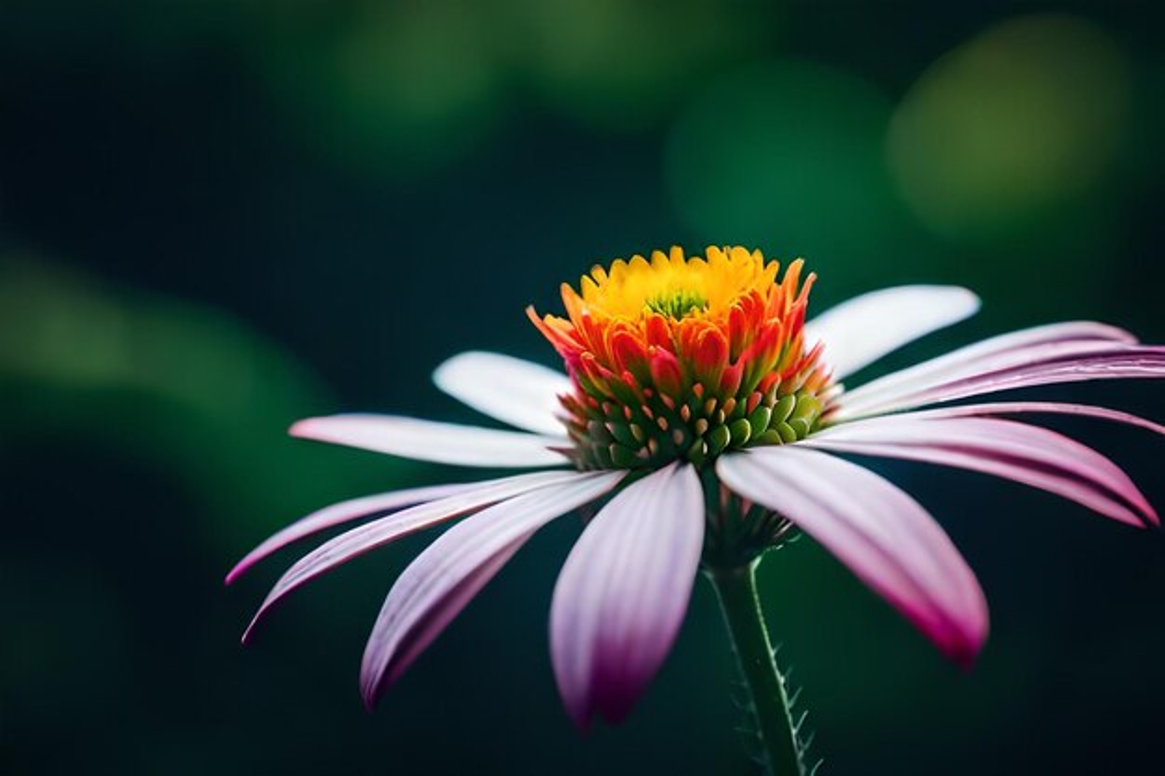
Q: How long does the pink petal @ (402, 527) measure from end to end? Measure in centimetres.
A: 3.7
Q: Set the gripper width for the flower disc florets: how wide is it? Measure in centimetres.
A: 2.7
Q: Distance from the pink petal @ (402, 527) to the yellow center @ (674, 283)? Measure in centimetres.
A: 4.6
Q: Work out whether the flower disc florets or the white petal @ (1000, 458) is the more distant one.
A: flower disc florets
Q: Which one is closer to the lens, the yellow center or the pink petal @ (402, 527), in this image?
A: pink petal
